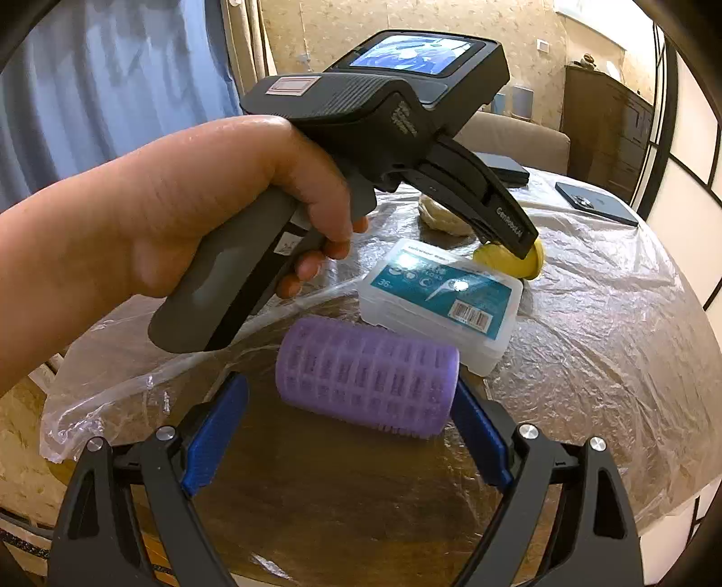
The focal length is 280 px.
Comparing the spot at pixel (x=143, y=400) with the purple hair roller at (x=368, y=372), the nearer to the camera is the purple hair roller at (x=368, y=372).
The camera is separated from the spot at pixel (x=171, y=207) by 6.7 centimeters.
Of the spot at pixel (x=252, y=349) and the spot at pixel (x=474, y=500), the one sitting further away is the spot at pixel (x=252, y=349).
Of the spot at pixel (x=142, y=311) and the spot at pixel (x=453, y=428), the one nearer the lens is the spot at pixel (x=453, y=428).
